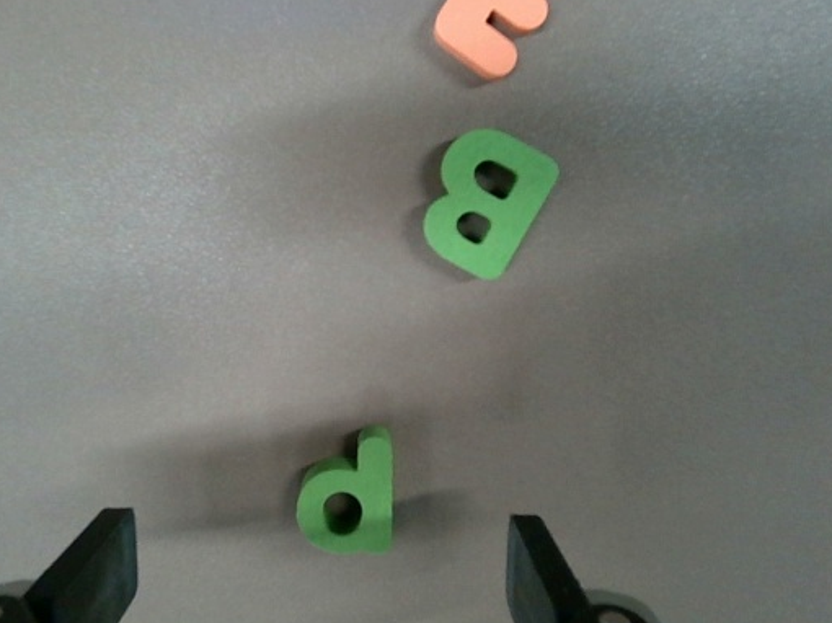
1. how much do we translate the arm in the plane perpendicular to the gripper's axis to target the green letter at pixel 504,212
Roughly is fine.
right: 4 cm, up: 9 cm
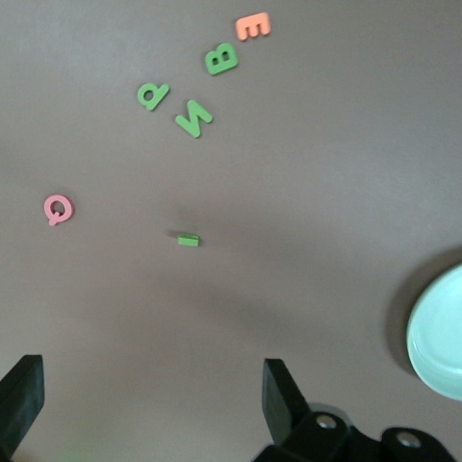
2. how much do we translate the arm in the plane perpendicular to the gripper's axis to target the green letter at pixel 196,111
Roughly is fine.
right: 3 cm, up: 18 cm
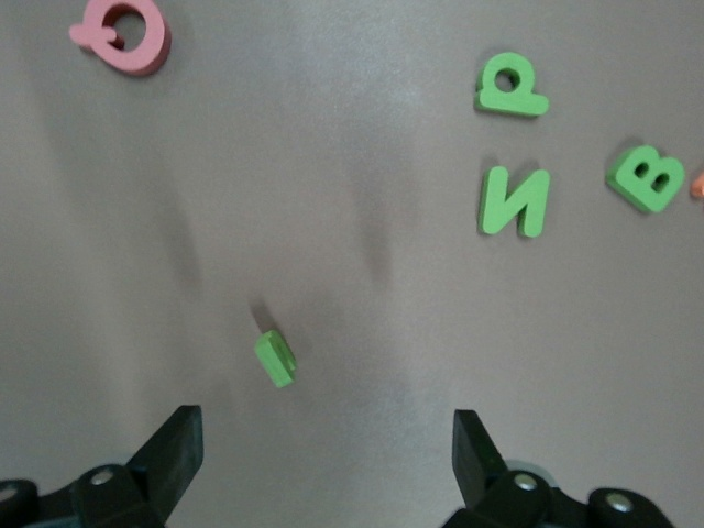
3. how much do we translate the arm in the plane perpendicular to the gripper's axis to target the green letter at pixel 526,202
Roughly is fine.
right: 9 cm, up: 9 cm
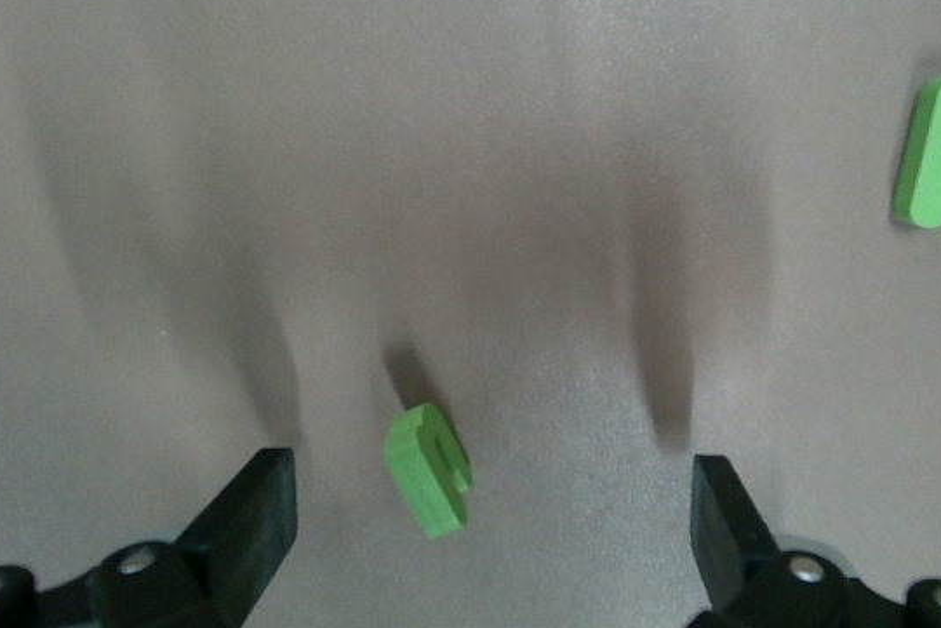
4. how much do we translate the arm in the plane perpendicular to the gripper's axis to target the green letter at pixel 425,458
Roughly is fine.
left: 1 cm, up: 2 cm
